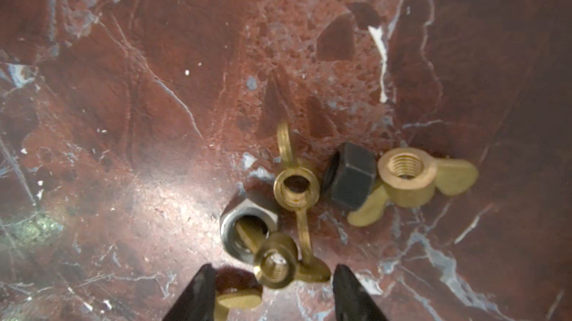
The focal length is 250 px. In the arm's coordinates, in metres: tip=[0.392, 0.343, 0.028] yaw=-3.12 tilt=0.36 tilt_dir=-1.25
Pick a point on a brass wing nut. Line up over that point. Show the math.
Brass wing nut: pixel (276, 266)
Where the gripper would land: (274, 274)
Gap right in the picture ≈ 0.001 m
Gap up in the picture ≈ 0.008 m
Picture right, in the arm's axes = (cos(yaw), sin(yaw)) = (cos(-3.12), sin(-3.12)) = (-1.000, -0.022)
Picture up, in the arm's axes = (-sin(yaw), cos(yaw)) = (0.022, -1.000)
Move = gap right × picture right + gap up × picture up = 0.001 × (-1.000, -0.022) + 0.008 × (0.022, -1.000) = (-0.001, -0.008) m
Target = tip + move = (0.392, 0.343) + (-0.001, -0.008) = (0.391, 0.335) m
Distance to move = √((-0.001)² + (-0.008)²) = 0.008 m
Lined up already (within 0.02 m)? 0.008 < 0.02, so yes
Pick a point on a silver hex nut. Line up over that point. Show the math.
Silver hex nut: pixel (228, 234)
Where the gripper would land: (274, 274)
Gap right in the picture ≈ -0.019 m
Gap up in the picture ≈ 0.013 m
Picture right, in the arm's axes = (cos(yaw), sin(yaw)) = (cos(-3.12), sin(-3.12)) = (-1.000, -0.022)
Picture up, in the arm's axes = (-sin(yaw), cos(yaw)) = (0.022, -1.000)
Move = gap right × picture right + gap up × picture up = -0.019 × (-1.000, -0.022) + 0.013 × (0.022, -1.000) = (0.019, -0.013) m
Target = tip + move = (0.392, 0.343) + (0.019, -0.013) = (0.411, 0.330) m
Distance to move = √(0.019² + (-0.013)²) = 0.023 m
Lined up already (within 0.02 m)? 0.023 ≥ 0.02, so no
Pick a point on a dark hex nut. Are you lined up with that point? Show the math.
Dark hex nut: pixel (349, 180)
Where the gripper would land: (274, 274)
Gap right in the picture ≈ 0.026 m
Gap up in the picture ≈ 0.037 m
Picture right, in the arm's axes = (cos(yaw), sin(yaw)) = (cos(-3.12), sin(-3.12)) = (-1.000, -0.022)
Picture up, in the arm's axes = (-sin(yaw), cos(yaw)) = (0.022, -1.000)
Move = gap right × picture right + gap up × picture up = 0.026 × (-1.000, -0.022) + 0.037 × (0.022, -1.000) = (-0.025, -0.038) m
Target = tip + move = (0.392, 0.343) + (-0.025, -0.038) = (0.367, 0.305) m
Distance to move = √((-0.025)² + (-0.038)²) = 0.045 m
Lined up (within 0.02 m)? 0.045 ≥ 0.02, so no
